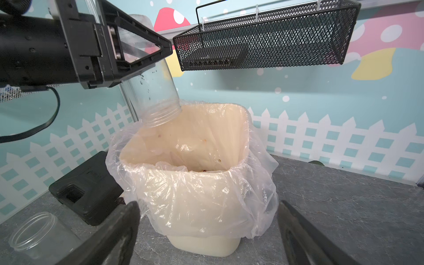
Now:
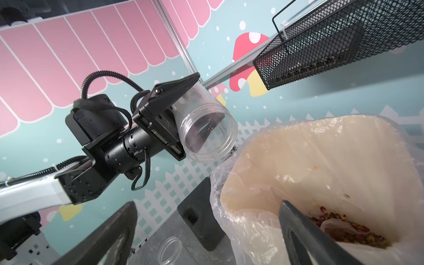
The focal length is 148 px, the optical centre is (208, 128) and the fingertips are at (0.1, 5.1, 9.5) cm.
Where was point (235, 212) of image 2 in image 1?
[134, 165]
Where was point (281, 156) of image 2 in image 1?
[182, 128]
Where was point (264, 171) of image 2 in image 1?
[166, 139]
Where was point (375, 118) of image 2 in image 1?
[241, 107]
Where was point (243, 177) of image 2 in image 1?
[146, 141]
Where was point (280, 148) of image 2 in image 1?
[183, 121]
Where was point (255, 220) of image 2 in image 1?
[152, 167]
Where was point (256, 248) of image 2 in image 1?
[149, 188]
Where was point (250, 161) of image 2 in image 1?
[156, 129]
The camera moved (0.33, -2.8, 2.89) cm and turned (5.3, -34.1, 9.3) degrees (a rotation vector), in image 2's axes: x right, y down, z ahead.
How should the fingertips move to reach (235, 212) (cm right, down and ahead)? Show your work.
Same point in image 1: (134, 165)
Lens distortion: small, but non-square pixels can throw off triangulation
Estimated depth ≈ 19.2 cm
Right of the camera ≈ 3.4 cm
Down from the camera ≈ 10.2 cm
Offset = (right, down, depth) - fingertips = (3.4, 10.2, 19.2) - (0.1, 5.1, 9.5) = (3.3, 5.1, 9.7) cm
Would closing now pinch that exact spot? no
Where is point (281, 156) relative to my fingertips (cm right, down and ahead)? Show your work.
Same point in image 1: (182, 128)
Lens distortion: small, but non-square pixels can throw off triangulation
Estimated depth ≈ 31.3 cm
Right of the camera ≈ 15.4 cm
Down from the camera ≈ 5.6 cm
Offset = (right, down, depth) - fingertips = (15.4, 5.6, 31.3) - (0.1, 5.1, 9.5) = (15.3, 0.5, 21.8) cm
Would closing now pinch that exact spot? no
